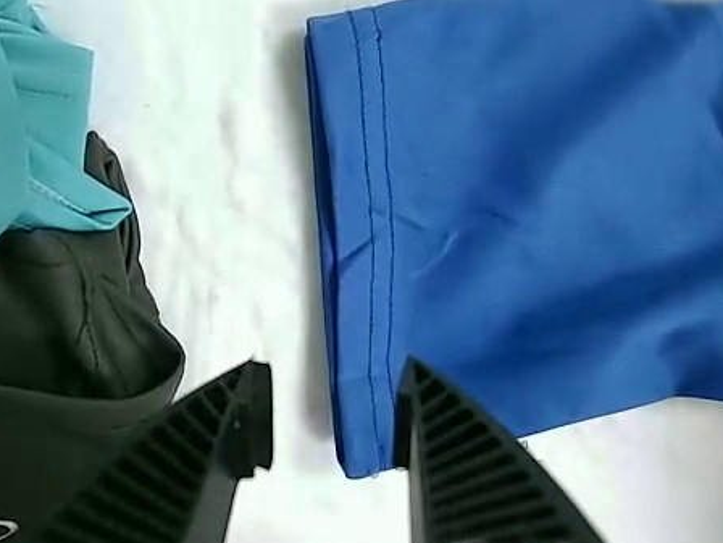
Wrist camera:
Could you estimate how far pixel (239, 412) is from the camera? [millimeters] 117 millimeters
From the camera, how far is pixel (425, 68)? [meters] 0.239 meters
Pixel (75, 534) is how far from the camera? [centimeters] 8.6 centimeters
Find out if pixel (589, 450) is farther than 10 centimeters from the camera Yep
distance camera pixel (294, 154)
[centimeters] 24.8 centimeters
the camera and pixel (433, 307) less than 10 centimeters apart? Nope
